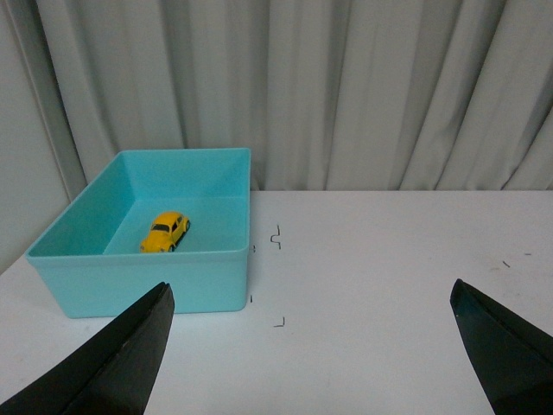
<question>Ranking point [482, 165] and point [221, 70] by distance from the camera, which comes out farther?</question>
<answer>Point [482, 165]</answer>
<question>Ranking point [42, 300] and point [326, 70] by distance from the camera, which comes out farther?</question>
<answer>Point [326, 70]</answer>
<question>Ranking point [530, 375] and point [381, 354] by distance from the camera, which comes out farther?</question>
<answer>Point [381, 354]</answer>
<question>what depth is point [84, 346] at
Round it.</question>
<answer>Around 3 inches</answer>
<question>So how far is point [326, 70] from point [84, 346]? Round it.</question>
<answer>Around 22 inches</answer>
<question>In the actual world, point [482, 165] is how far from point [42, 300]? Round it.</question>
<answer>Around 29 inches</answer>
